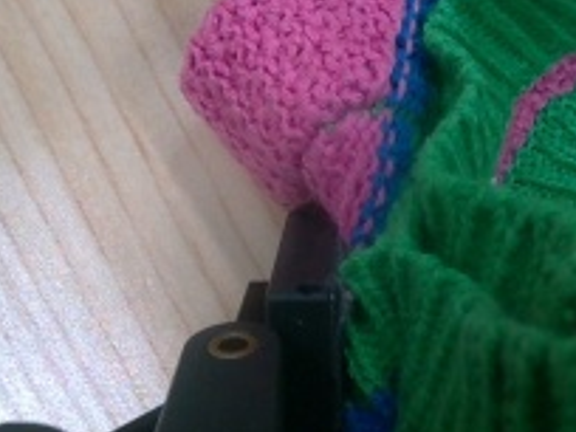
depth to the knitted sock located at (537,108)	86 mm.
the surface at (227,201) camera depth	117 mm.
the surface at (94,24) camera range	117 mm.
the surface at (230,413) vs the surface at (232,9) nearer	The surface at (230,413).
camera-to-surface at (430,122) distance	81 mm.
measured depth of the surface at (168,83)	118 mm.
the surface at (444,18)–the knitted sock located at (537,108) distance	20 mm.
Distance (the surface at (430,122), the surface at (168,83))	56 mm.
